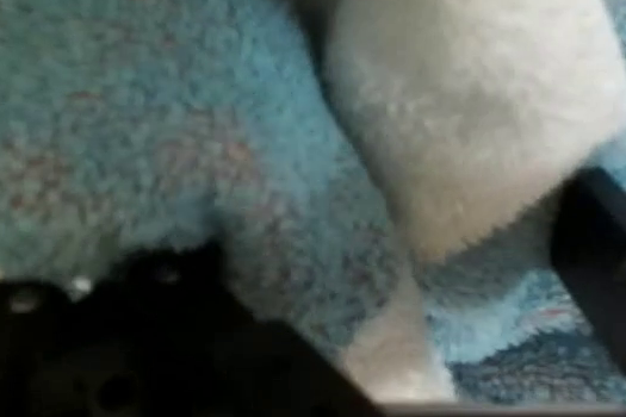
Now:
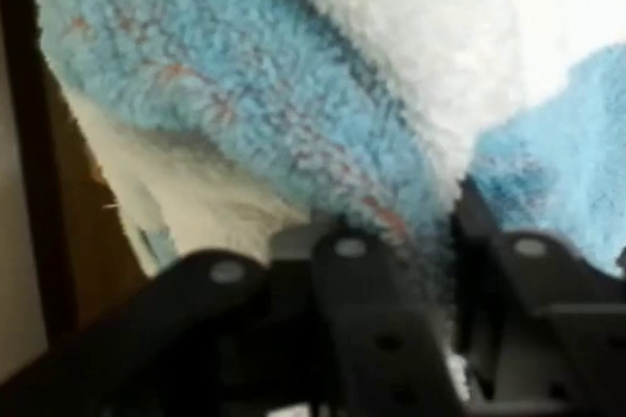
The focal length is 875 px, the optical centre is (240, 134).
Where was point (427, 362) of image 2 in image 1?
on the gripper
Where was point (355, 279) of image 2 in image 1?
on the gripper
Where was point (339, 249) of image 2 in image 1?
on the gripper
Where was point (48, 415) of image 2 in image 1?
on the gripper
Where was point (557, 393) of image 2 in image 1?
on the gripper
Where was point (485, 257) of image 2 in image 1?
on the gripper
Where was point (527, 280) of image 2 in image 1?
on the gripper
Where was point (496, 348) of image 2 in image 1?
on the gripper
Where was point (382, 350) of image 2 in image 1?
on the gripper
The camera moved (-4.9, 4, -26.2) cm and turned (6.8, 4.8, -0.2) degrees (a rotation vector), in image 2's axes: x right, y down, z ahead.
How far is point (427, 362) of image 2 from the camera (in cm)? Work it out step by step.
Same point in image 1: it moves with the camera, so can't triangulate
Depth ~ 9.5 cm
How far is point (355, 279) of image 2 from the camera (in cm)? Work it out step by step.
Same point in image 1: it moves with the camera, so can't triangulate
Depth ~ 12.2 cm
